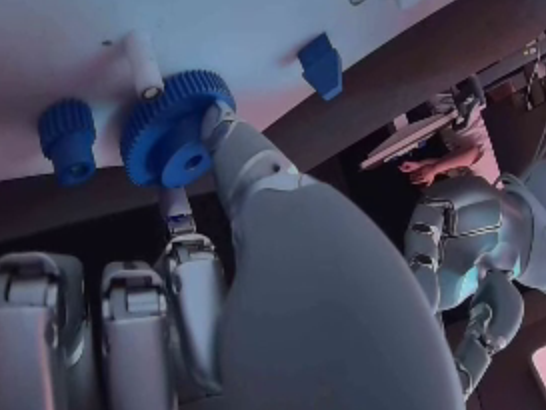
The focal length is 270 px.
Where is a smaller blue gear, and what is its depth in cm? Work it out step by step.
Position in the image: (67, 135)
Edge pixels: (59, 102), (79, 182)
Apparent size = sqrt((79 - 59)^2 + (182 - 102)^2) = 82 px
Physical size ≈ 2.5 cm
Distance from the camera = focal length * physical size / apparent size = 270 * 2.5 / 82 = 8.2 cm
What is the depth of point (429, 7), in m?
0.119
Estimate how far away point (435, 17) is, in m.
0.137
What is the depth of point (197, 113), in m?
0.117
